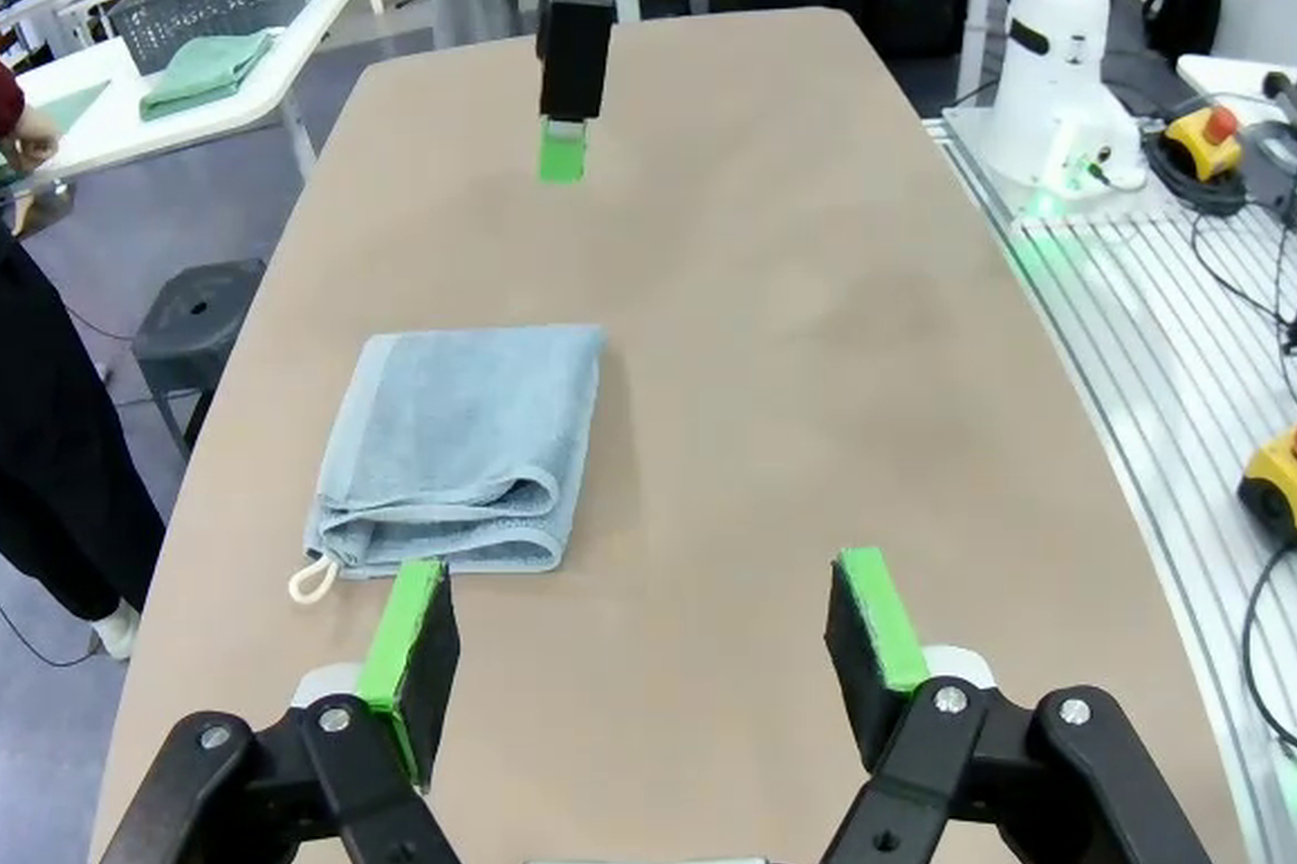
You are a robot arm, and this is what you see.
To end up at the green cloth @ <207, 70>, should the towel @ <456, 449> be nudged left or right?
a) right
b) left
b)
Is the towel @ <456, 449> narrow enough to fit in a gripper that opens to 4 inches?
a) No
b) Yes
a)
To end up at the green cloth @ <207, 70>, does the towel @ <456, 449> have to move farther from the camera or closer to it?
a) farther
b) closer
a)
From what you can see on screen, is the green cloth @ <207, 70> up or down from the towel @ <456, 449>?
a) up
b) down
a)
